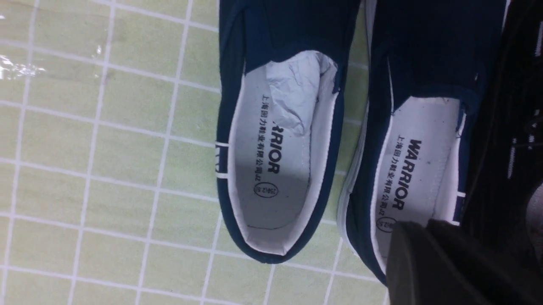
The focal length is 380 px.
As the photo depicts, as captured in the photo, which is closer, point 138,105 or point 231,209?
point 231,209

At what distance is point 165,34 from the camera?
0.868ft

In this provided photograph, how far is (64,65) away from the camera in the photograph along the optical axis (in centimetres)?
26.3

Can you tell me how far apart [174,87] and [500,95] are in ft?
0.76

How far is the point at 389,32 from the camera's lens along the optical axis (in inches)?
9.19

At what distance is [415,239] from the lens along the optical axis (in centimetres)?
10.3

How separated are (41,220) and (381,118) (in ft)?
0.82

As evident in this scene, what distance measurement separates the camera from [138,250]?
0.29 meters

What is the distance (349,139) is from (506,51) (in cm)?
12.2

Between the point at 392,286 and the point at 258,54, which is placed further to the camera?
the point at 258,54

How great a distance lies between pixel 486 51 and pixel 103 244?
0.29 m

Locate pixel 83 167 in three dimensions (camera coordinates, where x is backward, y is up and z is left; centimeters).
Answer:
(-27.6, -0.7, 13.7)

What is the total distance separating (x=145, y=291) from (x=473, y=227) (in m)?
0.26

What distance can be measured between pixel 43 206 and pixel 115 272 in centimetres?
7.0

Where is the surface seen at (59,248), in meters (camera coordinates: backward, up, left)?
(-0.284, -0.067, 0.158)

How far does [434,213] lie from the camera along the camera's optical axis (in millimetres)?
273

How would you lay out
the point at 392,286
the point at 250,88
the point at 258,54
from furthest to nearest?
1. the point at 250,88
2. the point at 258,54
3. the point at 392,286

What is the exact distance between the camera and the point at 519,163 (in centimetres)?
28.2

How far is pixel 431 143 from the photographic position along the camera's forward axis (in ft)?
0.89

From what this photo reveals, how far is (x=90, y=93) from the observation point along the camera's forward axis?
26.8 cm

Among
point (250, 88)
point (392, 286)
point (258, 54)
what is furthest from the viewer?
point (250, 88)

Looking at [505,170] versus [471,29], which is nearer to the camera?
[471,29]

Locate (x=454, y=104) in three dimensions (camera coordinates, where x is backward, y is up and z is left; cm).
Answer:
(-26.5, 3.7, -12.3)
